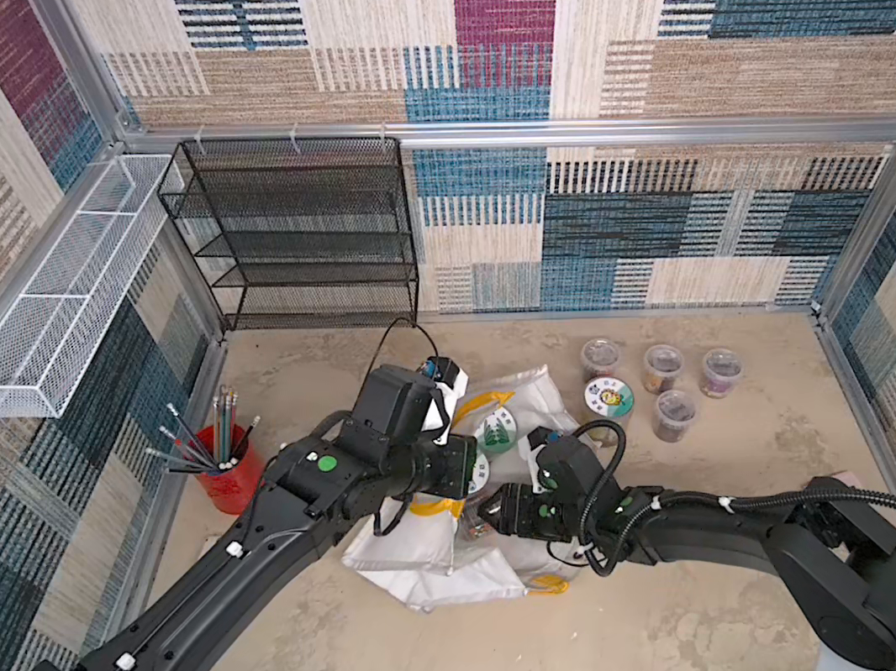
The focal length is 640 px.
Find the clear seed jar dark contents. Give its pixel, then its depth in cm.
(721, 367), 107.6 cm
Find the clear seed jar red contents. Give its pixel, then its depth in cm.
(663, 359), 108.6 cm
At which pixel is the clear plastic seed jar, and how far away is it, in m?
(603, 353), 1.101 m
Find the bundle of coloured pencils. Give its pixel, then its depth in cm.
(224, 401), 90.9 cm
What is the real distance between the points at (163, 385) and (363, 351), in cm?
33.9
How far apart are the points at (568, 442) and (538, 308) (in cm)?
55.1
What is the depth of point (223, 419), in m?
0.925
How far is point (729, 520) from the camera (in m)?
0.574
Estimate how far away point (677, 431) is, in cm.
101.7
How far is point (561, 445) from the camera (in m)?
0.757
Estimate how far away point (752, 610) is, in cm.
87.8
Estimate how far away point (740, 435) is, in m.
1.054
